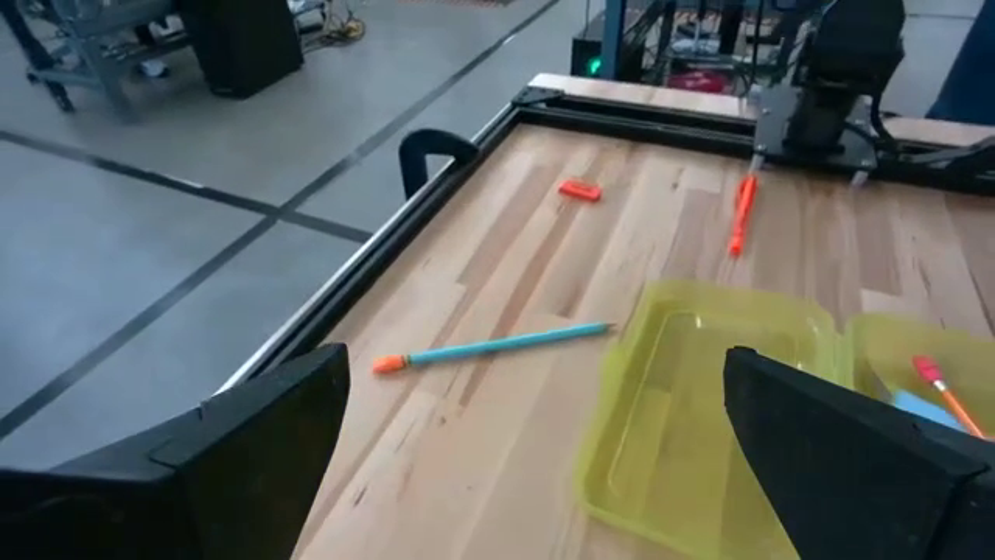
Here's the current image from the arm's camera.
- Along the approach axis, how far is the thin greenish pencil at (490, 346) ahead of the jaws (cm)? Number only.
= 26.3
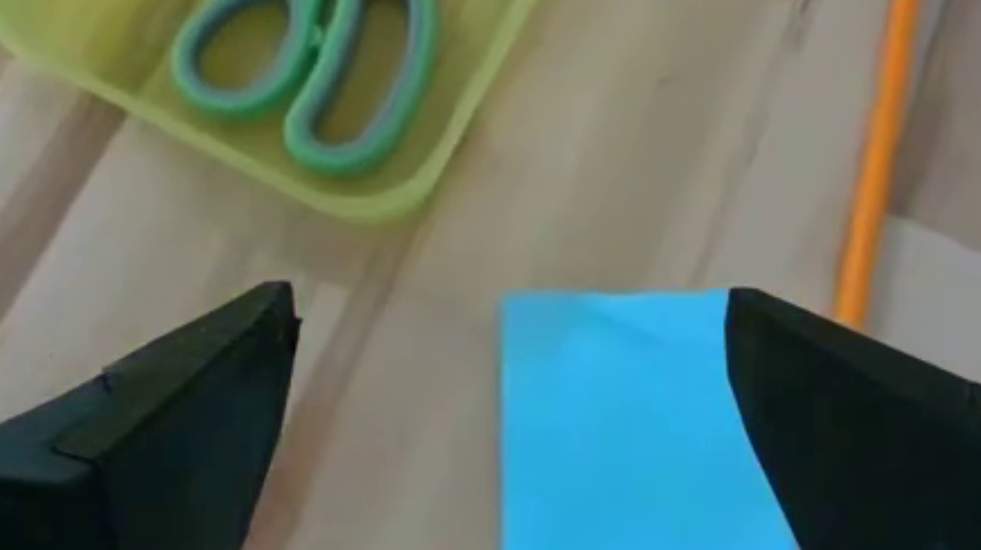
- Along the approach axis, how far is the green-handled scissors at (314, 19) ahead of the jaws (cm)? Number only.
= 13.6
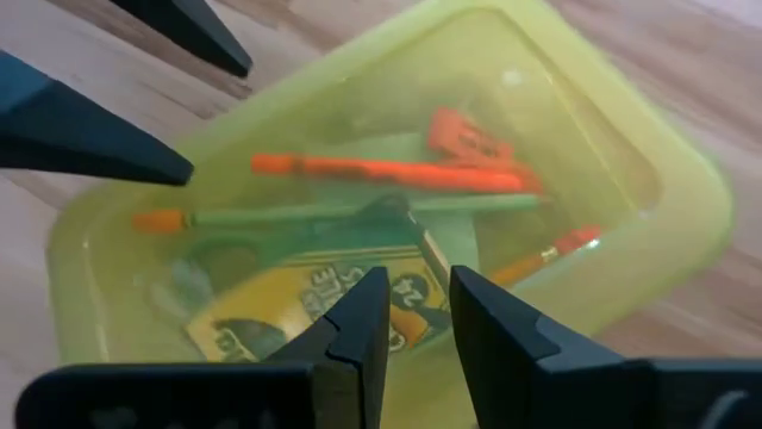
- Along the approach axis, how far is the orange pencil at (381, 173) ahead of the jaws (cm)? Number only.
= 10.6
